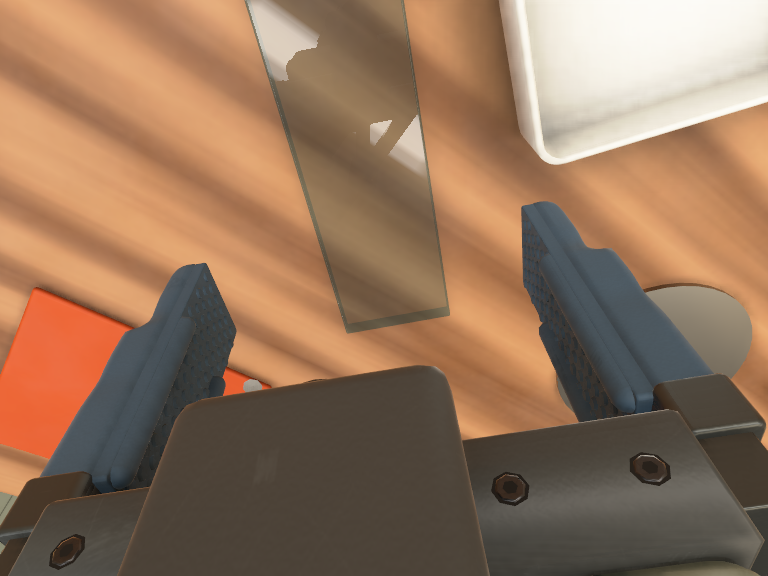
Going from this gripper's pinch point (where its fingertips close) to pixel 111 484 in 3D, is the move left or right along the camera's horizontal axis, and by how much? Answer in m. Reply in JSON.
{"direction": "left", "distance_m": 0.046}

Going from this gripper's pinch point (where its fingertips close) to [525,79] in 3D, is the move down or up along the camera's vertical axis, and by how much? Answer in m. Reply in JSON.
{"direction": "up", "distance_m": 0.068}

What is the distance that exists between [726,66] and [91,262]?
0.290 meters

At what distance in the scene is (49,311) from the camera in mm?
253

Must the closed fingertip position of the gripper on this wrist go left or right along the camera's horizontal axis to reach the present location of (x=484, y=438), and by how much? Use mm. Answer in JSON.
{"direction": "right", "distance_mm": 19}

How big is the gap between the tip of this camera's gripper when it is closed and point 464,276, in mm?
109

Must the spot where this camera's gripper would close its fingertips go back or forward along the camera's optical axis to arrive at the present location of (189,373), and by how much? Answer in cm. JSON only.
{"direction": "back", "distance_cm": 2.8}

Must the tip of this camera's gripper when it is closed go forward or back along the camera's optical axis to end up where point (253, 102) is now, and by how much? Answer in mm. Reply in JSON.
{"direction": "forward", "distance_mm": 45}

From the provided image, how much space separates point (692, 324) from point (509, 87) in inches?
6.79

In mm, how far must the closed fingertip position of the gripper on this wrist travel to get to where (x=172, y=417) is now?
70

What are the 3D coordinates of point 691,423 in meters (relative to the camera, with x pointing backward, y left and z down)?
(-0.078, -0.047, 0.021)

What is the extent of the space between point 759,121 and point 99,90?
27.4 centimetres

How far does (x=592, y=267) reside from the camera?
0.115 meters

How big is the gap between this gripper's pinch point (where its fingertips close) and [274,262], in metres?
0.102

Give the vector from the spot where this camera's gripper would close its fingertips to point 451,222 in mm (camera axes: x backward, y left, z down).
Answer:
(-81, -37, -26)

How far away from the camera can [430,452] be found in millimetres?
46

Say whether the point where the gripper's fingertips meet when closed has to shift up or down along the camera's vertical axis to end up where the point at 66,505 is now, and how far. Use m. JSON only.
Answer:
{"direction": "down", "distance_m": 0.038}

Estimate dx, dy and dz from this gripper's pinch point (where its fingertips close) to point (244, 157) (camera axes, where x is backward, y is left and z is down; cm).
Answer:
(-5.8, 5.5, -5.1)

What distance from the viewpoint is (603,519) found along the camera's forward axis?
0.198ft

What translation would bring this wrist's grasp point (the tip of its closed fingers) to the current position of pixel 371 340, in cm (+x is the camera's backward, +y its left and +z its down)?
(-12.0, 0.2, 3.4)
